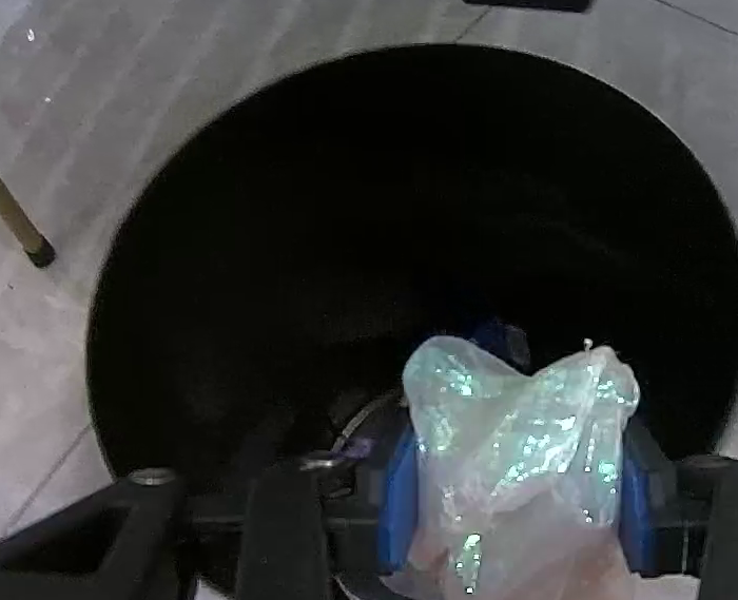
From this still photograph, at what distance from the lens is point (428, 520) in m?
0.115

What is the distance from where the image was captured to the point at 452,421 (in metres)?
0.122

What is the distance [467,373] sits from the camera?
0.129 meters

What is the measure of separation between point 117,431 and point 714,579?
0.212 metres

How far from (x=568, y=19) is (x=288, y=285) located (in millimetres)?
453

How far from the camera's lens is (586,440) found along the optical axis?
4.64 inches

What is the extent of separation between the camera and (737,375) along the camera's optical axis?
207 millimetres

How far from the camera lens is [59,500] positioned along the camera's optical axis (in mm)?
527

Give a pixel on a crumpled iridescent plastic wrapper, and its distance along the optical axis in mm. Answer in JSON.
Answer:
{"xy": [524, 450], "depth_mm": 118}

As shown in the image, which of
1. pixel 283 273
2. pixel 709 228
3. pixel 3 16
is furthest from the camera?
pixel 3 16

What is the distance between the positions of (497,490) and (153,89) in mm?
687

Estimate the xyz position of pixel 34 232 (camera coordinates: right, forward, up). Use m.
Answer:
(-0.281, 0.610, 0.050)

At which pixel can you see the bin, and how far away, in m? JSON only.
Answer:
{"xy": [407, 199], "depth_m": 0.361}

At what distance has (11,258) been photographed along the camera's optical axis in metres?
0.645

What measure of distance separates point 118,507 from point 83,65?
2.530 ft

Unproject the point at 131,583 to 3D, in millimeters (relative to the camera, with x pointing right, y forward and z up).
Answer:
(-24, 72, -28)

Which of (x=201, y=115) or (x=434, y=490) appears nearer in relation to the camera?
(x=434, y=490)

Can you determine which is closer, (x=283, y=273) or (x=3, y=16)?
(x=283, y=273)

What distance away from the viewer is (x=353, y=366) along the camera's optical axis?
45.7 centimetres
